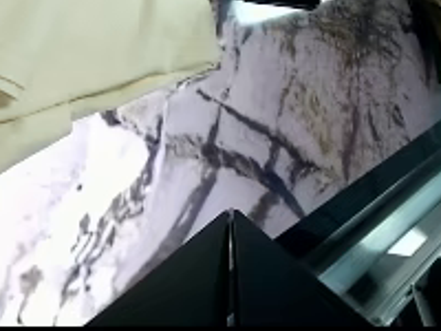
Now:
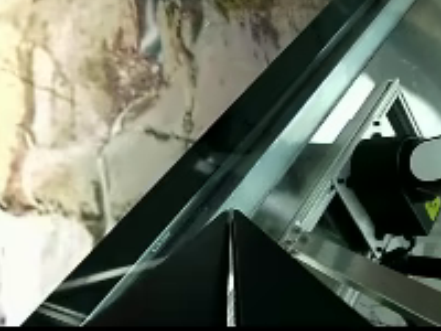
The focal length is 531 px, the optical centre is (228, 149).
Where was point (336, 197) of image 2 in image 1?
[411, 302]
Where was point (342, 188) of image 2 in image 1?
[419, 295]
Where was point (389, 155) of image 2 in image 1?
out of view
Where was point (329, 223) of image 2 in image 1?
[400, 329]
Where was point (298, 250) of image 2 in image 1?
out of view
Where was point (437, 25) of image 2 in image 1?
out of view
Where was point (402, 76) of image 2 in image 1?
out of view
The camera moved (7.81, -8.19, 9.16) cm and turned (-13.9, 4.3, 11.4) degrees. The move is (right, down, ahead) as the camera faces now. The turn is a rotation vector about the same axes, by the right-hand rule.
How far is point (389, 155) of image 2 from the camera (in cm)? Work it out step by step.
Match in image 1: out of view, so can't triangulate
Depth ≈ 67.5 cm
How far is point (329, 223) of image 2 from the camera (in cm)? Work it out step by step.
Match in image 1: (400, 329)
Lens distortion: small
Without the rotation = (400, 329) rotated by (13.9, -4.3, -11.4) degrees = (368, 162)
Disparity in y = 162 − 223 = -61 px
Pixels from centre = 162 − 149 = 13 px
Depth = (focal length × move down − pixels from centre × move ahead) / disparity = (531 × (-8.19) − 13 × 9.16) / (-61) = (-4348.89 − 119.08) / (-61) = -4467.97 / (-61) = 73.2 cm
